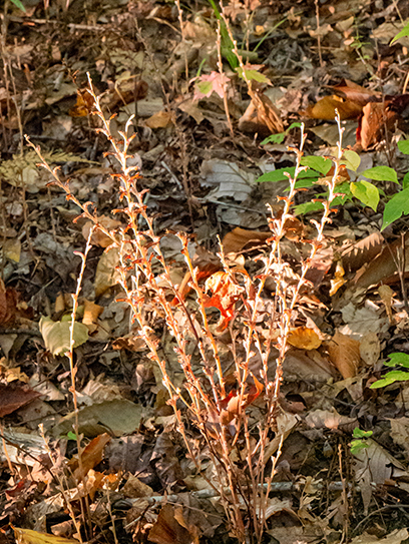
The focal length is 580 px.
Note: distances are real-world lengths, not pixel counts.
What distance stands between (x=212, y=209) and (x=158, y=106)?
39.7 inches

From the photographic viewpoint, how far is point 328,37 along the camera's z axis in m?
3.88

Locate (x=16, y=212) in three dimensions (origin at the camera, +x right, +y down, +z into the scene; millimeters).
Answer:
(-1047, -329, 3220)

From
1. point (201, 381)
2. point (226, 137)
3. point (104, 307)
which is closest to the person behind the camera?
point (201, 381)

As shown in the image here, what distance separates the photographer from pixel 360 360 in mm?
2258

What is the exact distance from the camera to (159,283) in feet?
8.69

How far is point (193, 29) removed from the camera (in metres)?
4.01

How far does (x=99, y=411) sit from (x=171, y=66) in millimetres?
2535

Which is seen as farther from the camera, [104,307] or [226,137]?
[226,137]

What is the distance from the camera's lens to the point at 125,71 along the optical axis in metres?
3.88

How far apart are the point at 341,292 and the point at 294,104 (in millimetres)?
1371

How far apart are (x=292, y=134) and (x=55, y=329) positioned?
1708 mm

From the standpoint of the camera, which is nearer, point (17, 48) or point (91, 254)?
point (91, 254)

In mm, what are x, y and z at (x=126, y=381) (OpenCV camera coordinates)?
(-329, 463, 2443)

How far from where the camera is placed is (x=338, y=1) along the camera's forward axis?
4.14 meters

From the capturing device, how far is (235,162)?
322cm

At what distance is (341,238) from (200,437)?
1.15 metres

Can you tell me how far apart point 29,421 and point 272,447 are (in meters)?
1.01

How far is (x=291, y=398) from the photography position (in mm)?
2215

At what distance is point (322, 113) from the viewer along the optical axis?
314 cm

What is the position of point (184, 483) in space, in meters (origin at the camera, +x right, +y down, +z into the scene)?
(-0.07, 0.73, 1.98)

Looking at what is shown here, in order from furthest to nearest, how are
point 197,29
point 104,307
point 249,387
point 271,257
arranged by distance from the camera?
point 197,29, point 104,307, point 249,387, point 271,257
